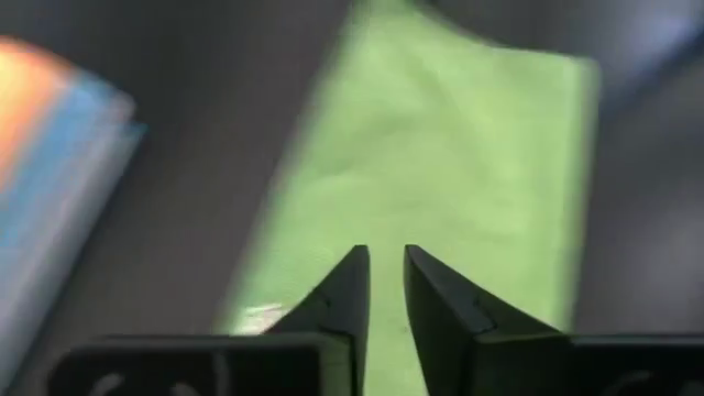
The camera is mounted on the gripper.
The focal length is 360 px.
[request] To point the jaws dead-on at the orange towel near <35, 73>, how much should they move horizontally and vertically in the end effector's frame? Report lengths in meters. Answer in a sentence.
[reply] Aligning the claw with the orange towel near <35, 73> in the tool frame takes 0.169 m to the left and 0.056 m up.
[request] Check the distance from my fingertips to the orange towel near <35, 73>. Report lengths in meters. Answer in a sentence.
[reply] Right now, the orange towel near <35, 73> is 0.199 m from the gripper tips.
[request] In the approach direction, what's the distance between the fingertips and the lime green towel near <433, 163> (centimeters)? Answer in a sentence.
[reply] In the pointing direction, the distance still to close between the jaws and the lime green towel near <433, 163> is 14.6 cm.
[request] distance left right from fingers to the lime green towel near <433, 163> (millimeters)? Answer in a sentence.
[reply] The arm's lateral step to align the jaws with the lime green towel near <433, 163> is 44 mm to the right.
